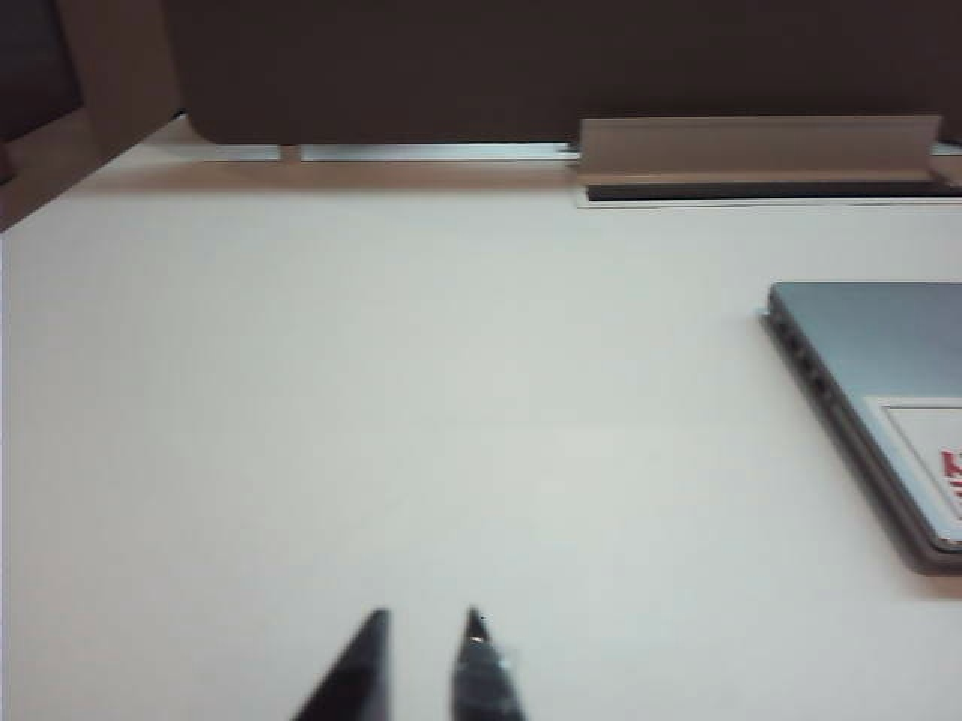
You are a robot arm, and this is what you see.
Q1. If you want to line up with the laptop near [874, 349], is it a left or a right move?
(A) right
(B) left
A1. (A)

Q2. Would the laptop near [874, 349] remain out ahead of the end effector after it moves 50 cm forward?
(A) No
(B) Yes
A2. (A)

